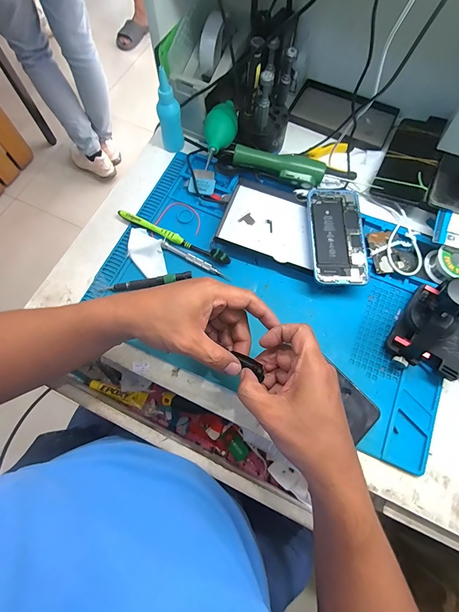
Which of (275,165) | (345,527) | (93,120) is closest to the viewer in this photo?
(345,527)

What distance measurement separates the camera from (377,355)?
411mm

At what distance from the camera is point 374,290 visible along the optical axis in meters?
0.442

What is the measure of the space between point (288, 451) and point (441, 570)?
34.13 inches

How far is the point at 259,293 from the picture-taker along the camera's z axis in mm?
440

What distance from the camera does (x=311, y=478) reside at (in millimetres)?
263

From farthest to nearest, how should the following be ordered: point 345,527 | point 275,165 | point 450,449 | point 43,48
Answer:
1. point 43,48
2. point 275,165
3. point 450,449
4. point 345,527

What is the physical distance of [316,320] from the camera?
42.7 cm

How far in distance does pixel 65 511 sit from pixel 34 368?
0.150 m

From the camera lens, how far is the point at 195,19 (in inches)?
18.27

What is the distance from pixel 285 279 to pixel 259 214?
10.5 centimetres

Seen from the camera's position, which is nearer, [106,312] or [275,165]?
[106,312]

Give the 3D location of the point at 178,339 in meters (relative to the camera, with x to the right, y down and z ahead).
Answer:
(-0.049, 0.032, 0.297)

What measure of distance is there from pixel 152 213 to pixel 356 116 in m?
0.311

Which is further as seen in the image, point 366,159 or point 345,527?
point 366,159

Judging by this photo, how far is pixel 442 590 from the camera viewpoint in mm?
754

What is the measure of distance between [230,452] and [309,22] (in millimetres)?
669

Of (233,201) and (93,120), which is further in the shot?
(93,120)

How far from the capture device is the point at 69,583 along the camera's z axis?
195mm

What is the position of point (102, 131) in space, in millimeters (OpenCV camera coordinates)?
(-525, -721, 1286)

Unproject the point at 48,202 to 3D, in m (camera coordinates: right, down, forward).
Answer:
(-0.802, -0.461, 1.383)

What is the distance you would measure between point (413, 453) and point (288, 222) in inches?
13.32

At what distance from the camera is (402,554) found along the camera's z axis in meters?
0.910
